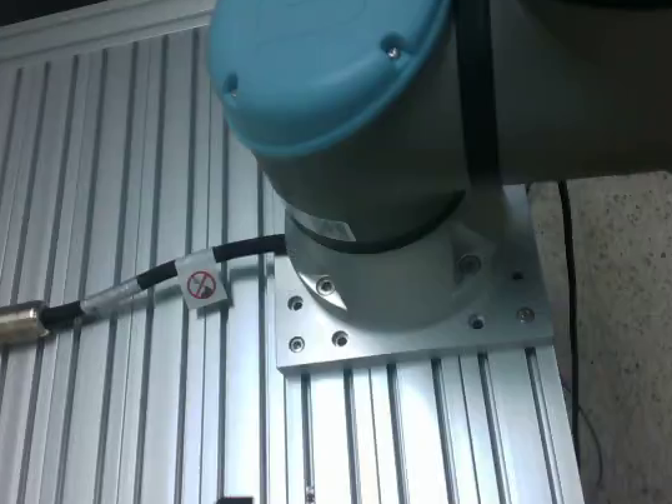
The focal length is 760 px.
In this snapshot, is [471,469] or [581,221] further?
[581,221]

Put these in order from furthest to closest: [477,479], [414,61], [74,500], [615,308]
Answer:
[615,308], [74,500], [477,479], [414,61]

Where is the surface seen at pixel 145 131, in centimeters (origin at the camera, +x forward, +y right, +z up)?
(71.7, -18.0, 11.3)

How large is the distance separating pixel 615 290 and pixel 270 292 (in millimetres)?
1069

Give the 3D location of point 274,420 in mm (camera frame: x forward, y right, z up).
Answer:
(548, -44, -121)

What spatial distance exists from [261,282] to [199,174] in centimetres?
13.6

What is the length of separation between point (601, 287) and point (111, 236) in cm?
109.2

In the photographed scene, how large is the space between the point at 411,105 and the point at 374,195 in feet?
0.193

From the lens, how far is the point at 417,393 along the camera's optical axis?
53.2 centimetres

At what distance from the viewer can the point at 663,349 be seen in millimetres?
1422

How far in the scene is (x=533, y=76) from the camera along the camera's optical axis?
32.8 centimetres

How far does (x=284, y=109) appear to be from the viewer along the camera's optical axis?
0.334 m

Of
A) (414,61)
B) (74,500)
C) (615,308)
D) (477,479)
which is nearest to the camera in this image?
(414,61)

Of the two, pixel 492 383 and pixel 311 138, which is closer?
pixel 311 138

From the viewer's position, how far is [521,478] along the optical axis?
0.492 metres

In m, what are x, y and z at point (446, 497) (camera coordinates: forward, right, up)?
(0.499, 0.071, -0.158)

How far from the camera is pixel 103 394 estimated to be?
59.5 centimetres

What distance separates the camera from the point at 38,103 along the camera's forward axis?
77.2 cm

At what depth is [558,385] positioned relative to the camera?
1.677 ft

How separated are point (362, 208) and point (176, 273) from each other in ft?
0.806

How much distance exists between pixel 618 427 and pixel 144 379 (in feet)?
3.422

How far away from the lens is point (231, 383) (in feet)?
1.866

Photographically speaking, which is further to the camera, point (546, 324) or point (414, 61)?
point (546, 324)
